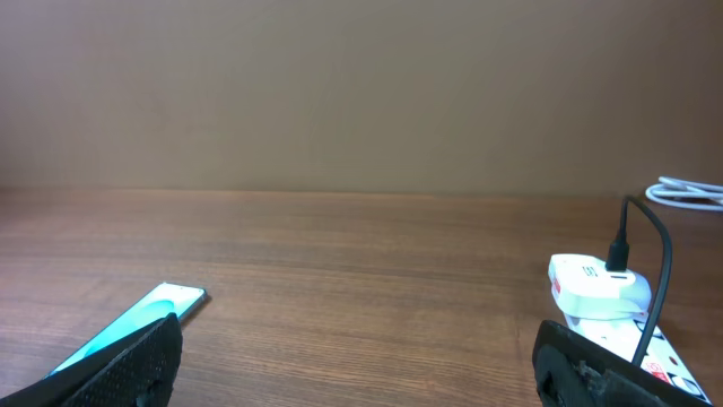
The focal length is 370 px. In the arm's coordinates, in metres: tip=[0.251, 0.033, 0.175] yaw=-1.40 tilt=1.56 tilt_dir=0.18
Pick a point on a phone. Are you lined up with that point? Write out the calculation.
Phone: at (170, 299)
Where the gripper would land, going straight down: below the image
Error right in the image: about -0.220 m
Error up in the image: about 0.243 m
Image right, in the arm's axes = (cos(yaw), sin(yaw)) = (cos(-1.40), sin(-1.40)) = (0.170, -0.985)
Image up, in the arm's axes = (-sin(yaw), cos(yaw)) = (0.985, 0.170)
Move = error right * image right + error up * image up = -0.220 * (0.170, -0.985) + 0.243 * (0.985, 0.170) = (0.202, 0.258) m
New position = tip + move = (0.251, 0.033) + (0.202, 0.258) = (0.453, 0.291) m
Length of the move = sqrt(0.202^2 + 0.258^2) = 0.328 m
Lined up (within 0.02 m)? 0.328 >= 0.02, so no
